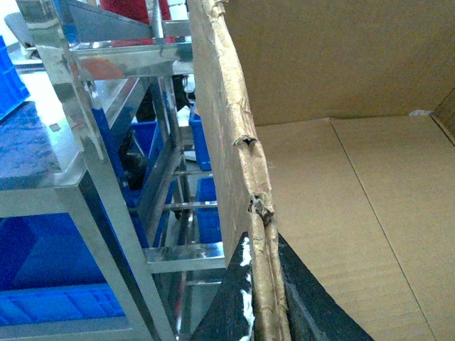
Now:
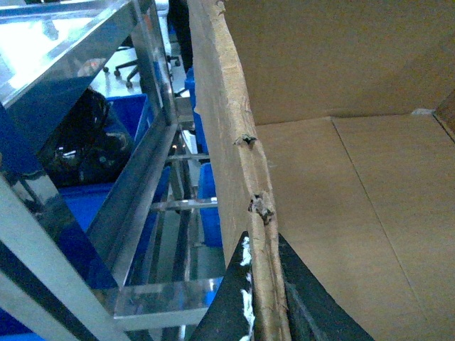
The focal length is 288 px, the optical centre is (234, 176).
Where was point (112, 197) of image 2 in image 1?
[140, 199]
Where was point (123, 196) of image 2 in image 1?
[146, 199]
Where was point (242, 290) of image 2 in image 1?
on the gripper
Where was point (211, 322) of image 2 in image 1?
on the gripper
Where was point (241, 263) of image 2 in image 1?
on the gripper
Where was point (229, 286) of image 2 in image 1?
on the gripper
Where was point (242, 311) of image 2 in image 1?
on the gripper
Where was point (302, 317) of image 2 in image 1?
on the gripper
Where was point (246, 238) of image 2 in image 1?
on the gripper
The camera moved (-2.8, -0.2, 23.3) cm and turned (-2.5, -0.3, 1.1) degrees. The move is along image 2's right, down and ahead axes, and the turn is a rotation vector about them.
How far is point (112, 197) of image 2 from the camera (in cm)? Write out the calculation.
In image 1: (140, 199)
Lens distortion: small
Without the rotation = (140, 199) rotated by (2.5, 0.3, -1.1) degrees = (142, 188)
Parallax in x = 142 − 112 = 30 px
Pixels from centre = 142 − 234 = -92 px
Depth = (focal length × move right − pixels from centre × move ahead) / parallax = (288 × (-2.8) − (-92) × 23.3) / 30 = (-806.4 − (-2143.6)) / 30 = 1337.2 / 30 = 44.6 cm
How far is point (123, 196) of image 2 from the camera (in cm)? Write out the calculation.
In image 1: (146, 199)
Lens distortion: small
Without the rotation = (146, 199) rotated by (2.5, 0.3, -1.1) degrees = (148, 188)
Parallax in x = 148 − 123 = 25 px
Pixels from centre = 148 − 234 = -86 px
Depth = (focal length × move right − pixels from centre × move ahead) / parallax = (288 × (-2.8) − (-86) × 23.3) / 25 = (-806.4 − (-2003.8)) / 25 = 1197.4 / 25 = 47.9 cm
